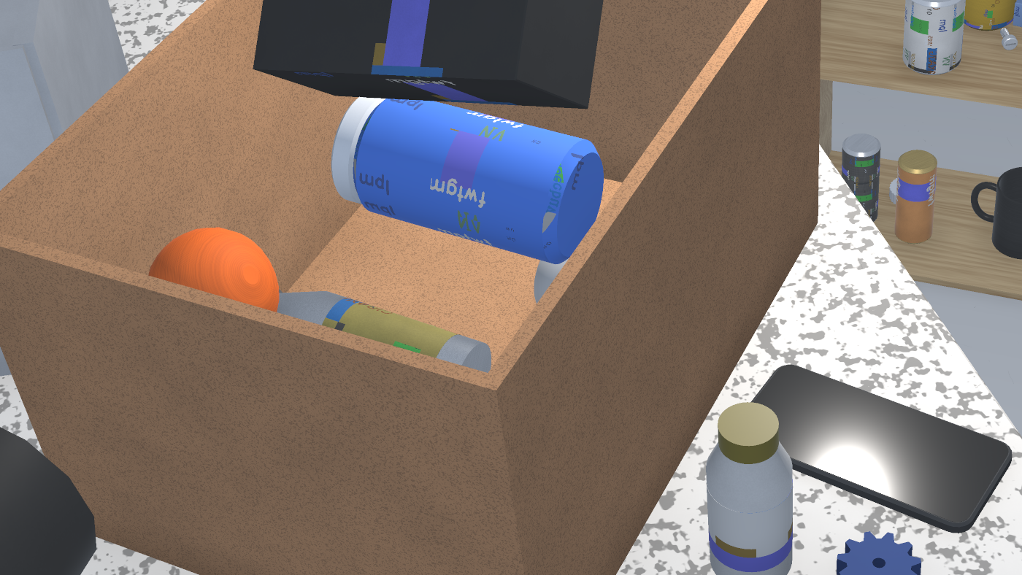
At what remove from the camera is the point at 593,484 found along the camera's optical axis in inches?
34.72

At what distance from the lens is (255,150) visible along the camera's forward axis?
1.072 m

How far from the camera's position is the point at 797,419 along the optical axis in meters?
1.006

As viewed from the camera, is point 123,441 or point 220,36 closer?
point 123,441

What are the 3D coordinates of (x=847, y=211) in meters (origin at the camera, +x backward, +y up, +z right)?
(-1.150, 0.049, 0.218)

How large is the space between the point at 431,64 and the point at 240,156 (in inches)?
7.13

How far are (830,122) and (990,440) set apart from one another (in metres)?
1.730

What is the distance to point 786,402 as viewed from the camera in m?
1.017

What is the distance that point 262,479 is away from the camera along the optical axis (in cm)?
88.0

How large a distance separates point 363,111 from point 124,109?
0.485ft

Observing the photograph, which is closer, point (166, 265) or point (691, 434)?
point (166, 265)

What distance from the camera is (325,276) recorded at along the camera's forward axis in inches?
45.31

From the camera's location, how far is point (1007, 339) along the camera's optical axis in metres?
2.380

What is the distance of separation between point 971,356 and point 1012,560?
148.0cm

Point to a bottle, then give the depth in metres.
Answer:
(750, 495), 0.882 metres

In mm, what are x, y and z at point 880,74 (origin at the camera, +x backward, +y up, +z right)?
(-2301, 276, 478)

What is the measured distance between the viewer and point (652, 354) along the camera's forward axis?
0.915 m

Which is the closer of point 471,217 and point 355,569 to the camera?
point 355,569
